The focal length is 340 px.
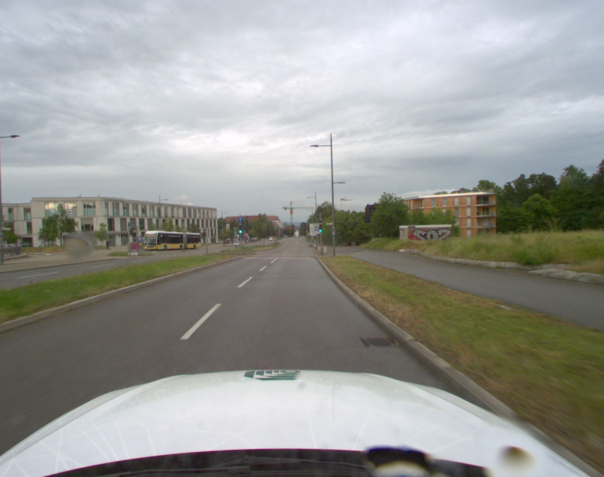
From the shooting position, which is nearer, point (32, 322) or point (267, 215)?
point (32, 322)

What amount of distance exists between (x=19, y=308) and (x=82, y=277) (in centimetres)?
593

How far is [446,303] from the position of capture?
295 inches

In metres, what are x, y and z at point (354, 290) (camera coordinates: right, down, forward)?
(1.38, 1.40, 9.61)

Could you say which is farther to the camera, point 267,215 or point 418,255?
point 267,215

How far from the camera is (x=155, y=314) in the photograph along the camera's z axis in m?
6.78

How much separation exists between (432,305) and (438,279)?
4244mm

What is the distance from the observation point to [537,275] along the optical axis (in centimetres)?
1121

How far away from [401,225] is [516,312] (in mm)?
39424

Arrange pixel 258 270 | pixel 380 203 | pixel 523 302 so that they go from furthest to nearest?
pixel 380 203 → pixel 258 270 → pixel 523 302

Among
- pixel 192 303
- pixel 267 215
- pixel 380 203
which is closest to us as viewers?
pixel 192 303

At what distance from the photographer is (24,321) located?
5920 millimetres

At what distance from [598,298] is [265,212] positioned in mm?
69247

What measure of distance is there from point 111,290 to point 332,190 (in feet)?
73.4

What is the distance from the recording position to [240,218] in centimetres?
3502

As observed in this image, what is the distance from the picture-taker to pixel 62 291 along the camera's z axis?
8.53 metres

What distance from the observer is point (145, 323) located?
6132 mm

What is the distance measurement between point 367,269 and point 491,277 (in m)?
5.20

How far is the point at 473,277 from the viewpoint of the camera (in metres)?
11.3

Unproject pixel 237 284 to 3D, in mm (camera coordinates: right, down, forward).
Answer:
(-2222, 1535, 11460)

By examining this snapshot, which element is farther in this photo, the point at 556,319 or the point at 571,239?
the point at 571,239

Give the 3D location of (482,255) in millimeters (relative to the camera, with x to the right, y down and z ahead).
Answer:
(7821, 720, 16016)

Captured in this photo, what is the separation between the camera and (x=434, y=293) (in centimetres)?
851
